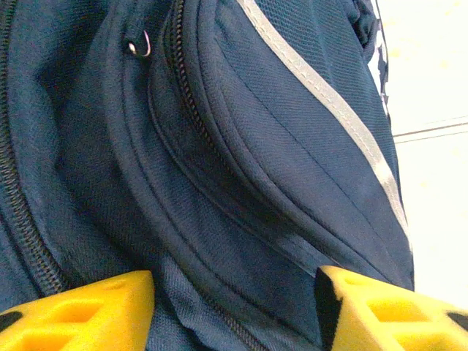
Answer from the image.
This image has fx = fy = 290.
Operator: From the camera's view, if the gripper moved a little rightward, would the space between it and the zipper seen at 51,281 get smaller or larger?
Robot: larger
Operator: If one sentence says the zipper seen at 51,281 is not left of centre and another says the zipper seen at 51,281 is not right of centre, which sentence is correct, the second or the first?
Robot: the second
